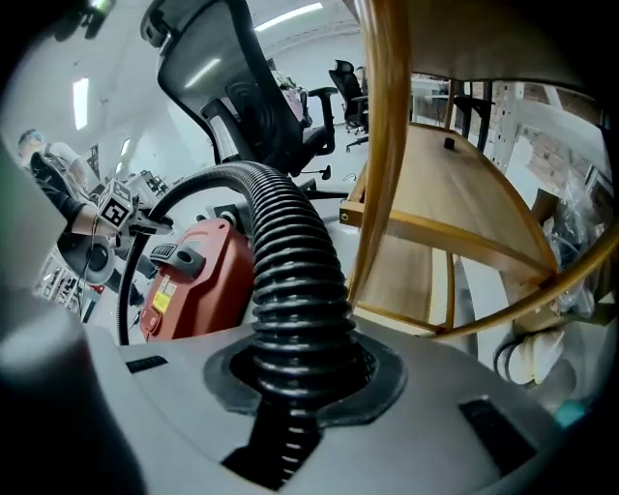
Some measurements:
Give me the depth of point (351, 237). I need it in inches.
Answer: approx. 28.3 in
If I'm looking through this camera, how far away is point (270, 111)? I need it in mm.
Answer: approx. 367 mm
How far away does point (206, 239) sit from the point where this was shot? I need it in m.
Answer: approx. 0.218 m
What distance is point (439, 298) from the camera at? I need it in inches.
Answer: approx. 13.8 in
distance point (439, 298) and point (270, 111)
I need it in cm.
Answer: approx. 79.9 cm
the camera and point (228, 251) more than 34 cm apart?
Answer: no
